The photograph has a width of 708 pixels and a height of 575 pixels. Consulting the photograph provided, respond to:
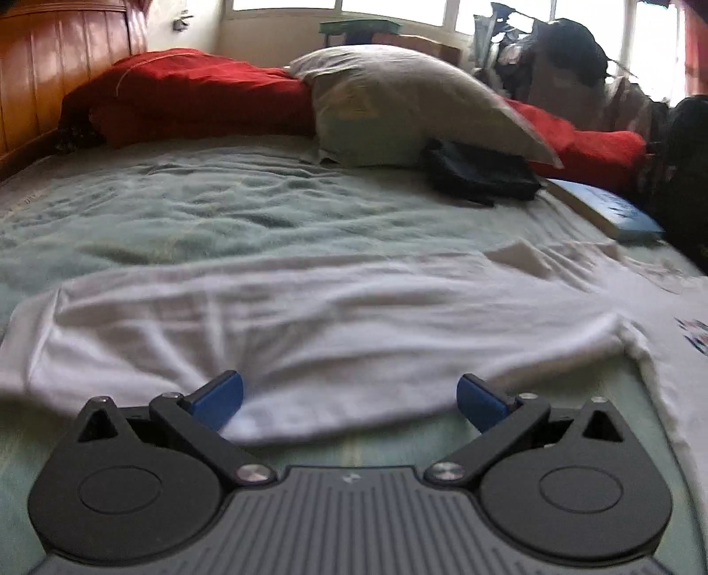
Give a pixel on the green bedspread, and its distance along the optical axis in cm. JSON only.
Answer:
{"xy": [221, 212], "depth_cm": 28.4}

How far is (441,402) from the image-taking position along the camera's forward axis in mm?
141

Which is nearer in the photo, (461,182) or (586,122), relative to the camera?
(461,182)

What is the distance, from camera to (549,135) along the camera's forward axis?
64.6 centimetres

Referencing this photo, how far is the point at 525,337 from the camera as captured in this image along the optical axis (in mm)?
183

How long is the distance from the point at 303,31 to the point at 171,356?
2399mm

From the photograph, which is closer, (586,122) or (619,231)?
(619,231)

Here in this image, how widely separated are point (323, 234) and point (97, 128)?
0.66 meters

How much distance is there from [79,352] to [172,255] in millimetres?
107

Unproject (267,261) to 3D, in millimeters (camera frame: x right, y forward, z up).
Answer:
(-54, 209, 24)

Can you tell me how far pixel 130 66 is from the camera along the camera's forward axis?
1.487 ft

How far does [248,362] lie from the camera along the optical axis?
0.474 feet

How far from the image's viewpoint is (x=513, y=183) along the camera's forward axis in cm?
42.6

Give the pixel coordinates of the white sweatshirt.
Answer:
(663, 354)

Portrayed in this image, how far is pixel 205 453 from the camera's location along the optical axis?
0.06 meters

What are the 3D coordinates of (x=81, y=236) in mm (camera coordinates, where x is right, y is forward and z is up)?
(-246, 222, 56)

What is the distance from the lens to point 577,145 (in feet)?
2.02

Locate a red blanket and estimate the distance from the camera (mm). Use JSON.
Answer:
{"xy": [190, 97], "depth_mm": 494}

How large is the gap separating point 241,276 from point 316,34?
2.31m

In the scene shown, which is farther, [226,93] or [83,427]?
[226,93]
